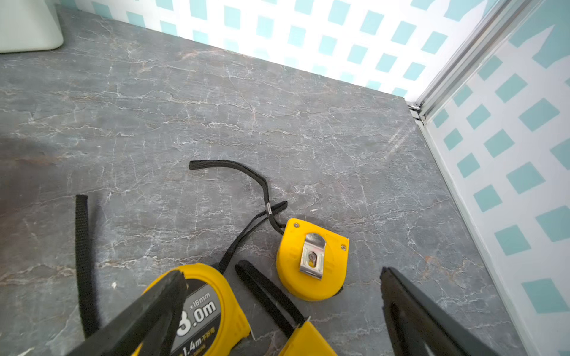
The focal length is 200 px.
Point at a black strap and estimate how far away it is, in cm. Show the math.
Pixel: (252, 277)
Opposite edges: (259, 302), (278, 288)
Size in the image = √((278 − 259)² + (302 − 288)²) = 24 px
Actual size ≈ 1.8 cm
Depth = focal length × actual size / size in the image = 200 × 1.8 / 24 = 15.0 cm
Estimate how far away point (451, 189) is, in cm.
28.1
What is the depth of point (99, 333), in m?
0.061
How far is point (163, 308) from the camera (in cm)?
8.0
